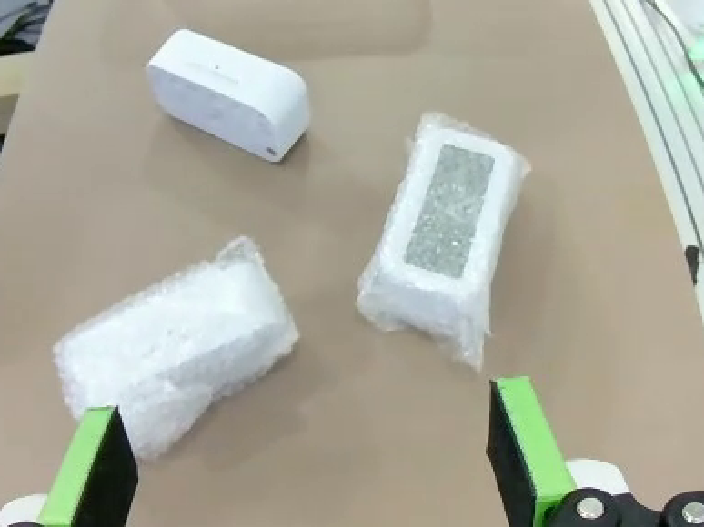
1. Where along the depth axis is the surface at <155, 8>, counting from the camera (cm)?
64.7
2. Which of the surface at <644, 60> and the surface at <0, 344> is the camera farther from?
surface at <644, 60>
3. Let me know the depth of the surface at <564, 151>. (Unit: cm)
55.0
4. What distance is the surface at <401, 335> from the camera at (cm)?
47.2
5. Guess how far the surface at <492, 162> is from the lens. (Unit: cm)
47.6
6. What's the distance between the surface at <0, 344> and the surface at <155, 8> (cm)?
39.1
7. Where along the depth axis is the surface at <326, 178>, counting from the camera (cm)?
53.7
